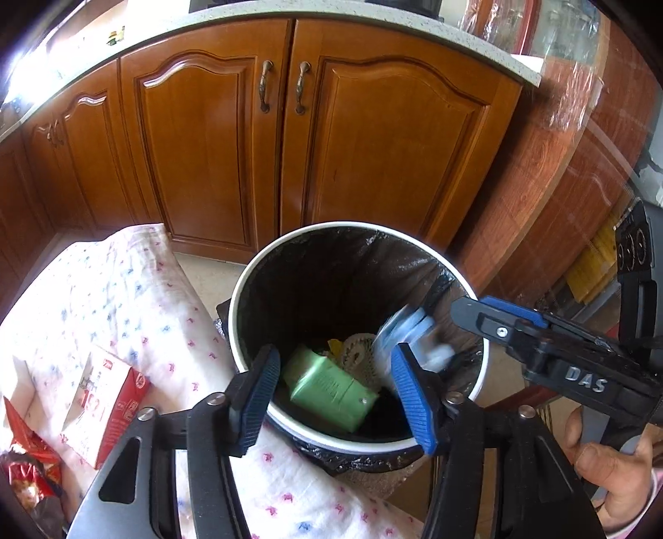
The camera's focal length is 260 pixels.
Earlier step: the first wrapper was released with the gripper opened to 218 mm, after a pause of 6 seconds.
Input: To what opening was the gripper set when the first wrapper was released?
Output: 218 mm
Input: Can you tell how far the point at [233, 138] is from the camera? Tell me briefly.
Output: Roughly 0.458m from the viewpoint.
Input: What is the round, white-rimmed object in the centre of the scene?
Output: A waste bin
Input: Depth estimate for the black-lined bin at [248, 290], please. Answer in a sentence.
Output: That's 0.178m.
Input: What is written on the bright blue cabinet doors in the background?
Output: The cabinet doors are brown, with no visible writing.
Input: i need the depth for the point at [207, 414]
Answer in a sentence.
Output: The point at [207, 414] sits about 0.067m away.
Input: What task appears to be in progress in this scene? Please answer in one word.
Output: Cleaning
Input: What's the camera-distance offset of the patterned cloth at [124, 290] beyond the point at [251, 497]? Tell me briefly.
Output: Looks like 0.072m.
